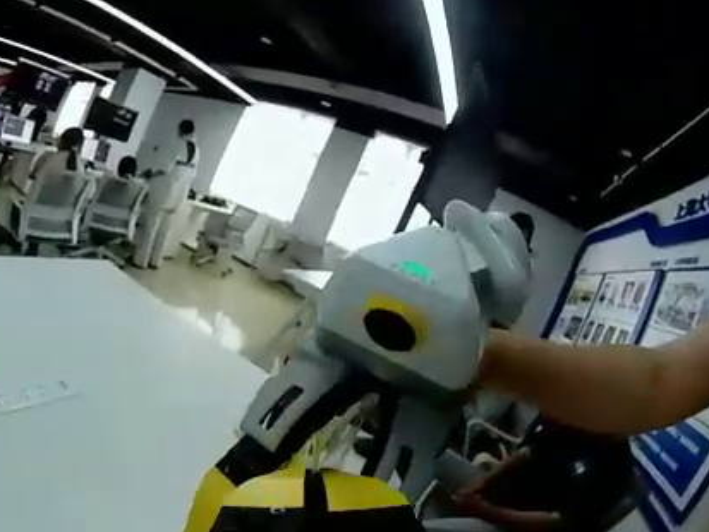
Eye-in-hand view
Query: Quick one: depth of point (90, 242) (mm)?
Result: Approximately 2857 millimetres.
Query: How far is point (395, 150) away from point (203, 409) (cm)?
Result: Approximately 509.1 centimetres.
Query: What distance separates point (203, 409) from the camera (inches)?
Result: Approximately 23.4 inches.
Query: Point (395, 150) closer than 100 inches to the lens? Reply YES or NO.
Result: NO.
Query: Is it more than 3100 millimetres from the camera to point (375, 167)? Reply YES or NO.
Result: YES.
